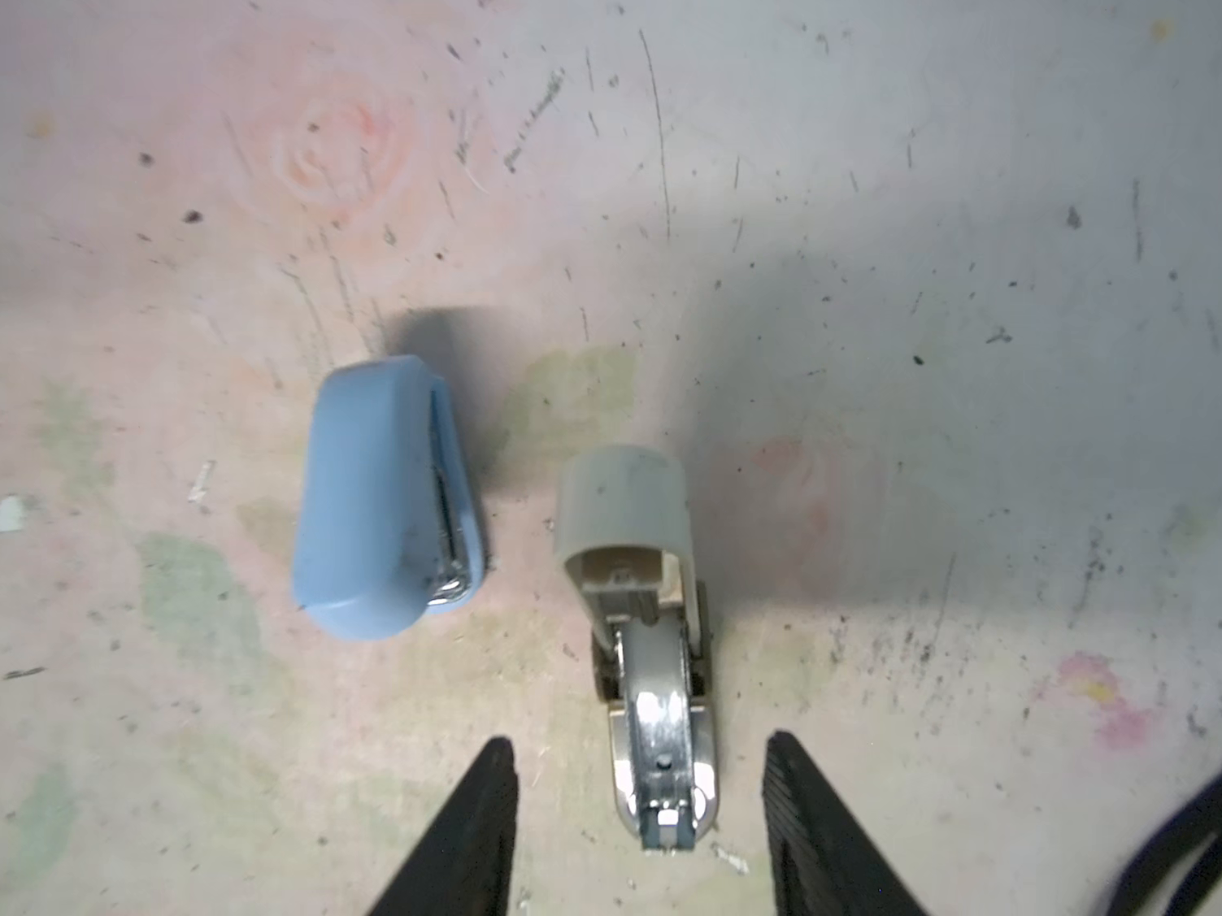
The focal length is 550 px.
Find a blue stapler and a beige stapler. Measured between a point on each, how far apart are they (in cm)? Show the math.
Blue stapler: pixel (372, 498), depth ≈ 11.8 cm
Beige stapler: pixel (624, 514), depth ≈ 8.1 cm
Offset in the image plane ≈ 5.5 cm
Depth offset = 11.8 − 8.1 = 3.7 cm
Straight-line distance = √(offset in the image plane² + depth offset²) = √(5.5² + 3.7²) = 6.6 cm
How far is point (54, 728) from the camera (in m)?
0.163
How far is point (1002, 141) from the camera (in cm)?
13.7
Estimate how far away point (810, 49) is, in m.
0.140
